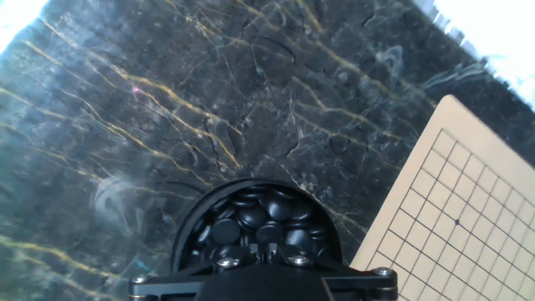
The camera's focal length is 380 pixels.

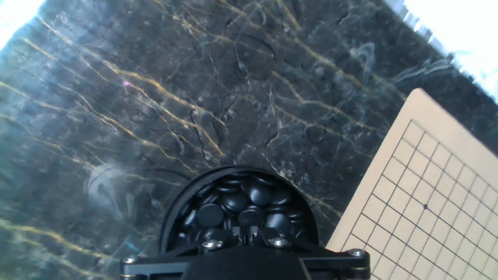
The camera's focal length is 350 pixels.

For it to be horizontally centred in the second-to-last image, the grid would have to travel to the left.
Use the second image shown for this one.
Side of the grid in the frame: right.
